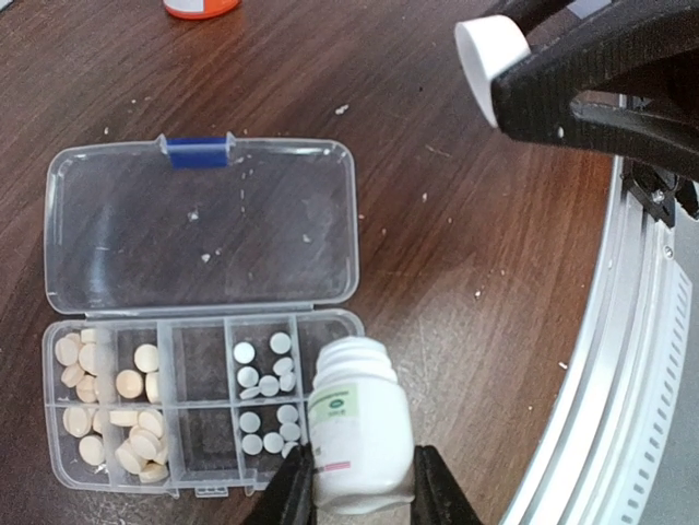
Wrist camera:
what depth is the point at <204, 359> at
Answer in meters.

The camera is 0.134 meters from the point at <204, 359>.

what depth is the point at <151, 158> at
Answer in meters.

The camera is 0.150 meters from the point at <151, 158>.

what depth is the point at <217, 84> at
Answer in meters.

The camera is 0.169 meters from the point at <217, 84>.

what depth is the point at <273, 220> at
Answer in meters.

The camera is 0.158 meters from the point at <273, 220>.

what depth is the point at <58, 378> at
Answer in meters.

The camera is 0.108 meters from the point at <58, 378>.

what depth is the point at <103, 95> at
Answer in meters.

The camera is 0.150 meters from the point at <103, 95>.

